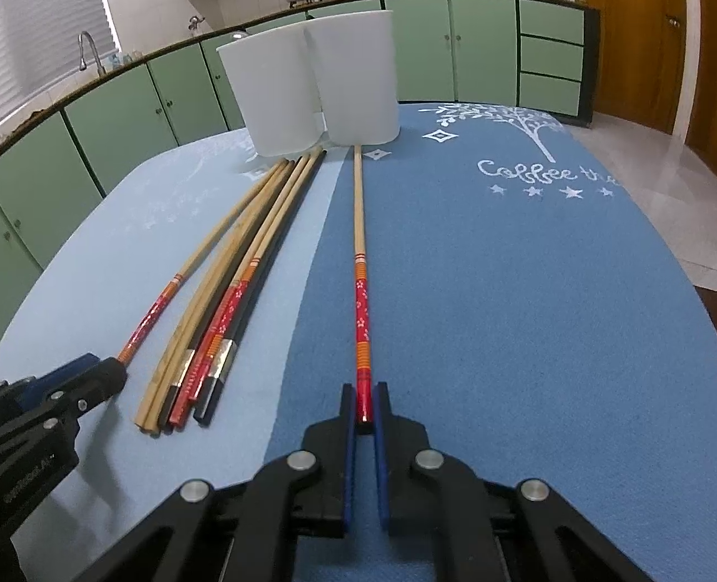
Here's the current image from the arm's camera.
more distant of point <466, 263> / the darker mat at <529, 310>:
point <466, 263>
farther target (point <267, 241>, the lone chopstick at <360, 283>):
point <267, 241>
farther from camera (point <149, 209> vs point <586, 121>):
point <586, 121>
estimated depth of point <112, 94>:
1010 mm
